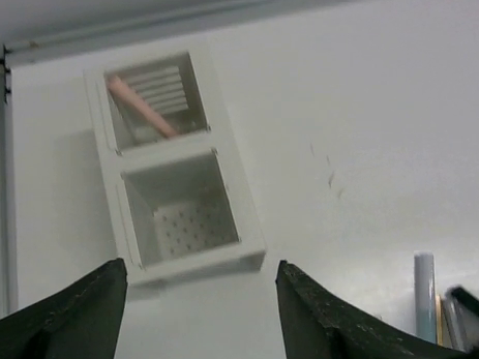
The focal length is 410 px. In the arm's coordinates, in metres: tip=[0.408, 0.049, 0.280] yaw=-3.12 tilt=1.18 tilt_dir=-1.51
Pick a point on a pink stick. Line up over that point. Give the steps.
Pink stick: at (144, 109)
Where the gripper would land: (238, 317)
Gap right in the picture ≈ -0.072 m
Gap up in the picture ≈ 0.172 m
Picture right, in the arm's axes = (cos(yaw), sin(yaw)) = (cos(-3.12), sin(-3.12)) = (-1.000, -0.022)
Picture up, in the arm's axes = (-sin(yaw), cos(yaw)) = (0.022, -1.000)
Move = gap right × picture right + gap up × picture up = -0.072 × (-1.000, -0.022) + 0.172 × (0.022, -1.000) = (0.076, -0.170) m
New position = tip + move = (0.408, 0.049) + (0.076, -0.170) = (0.484, -0.121) m
Length of the move = √(0.076² + (-0.170)²) = 0.186 m
Already lined up (within 0.02 m)? 0.186 ≥ 0.02, so no
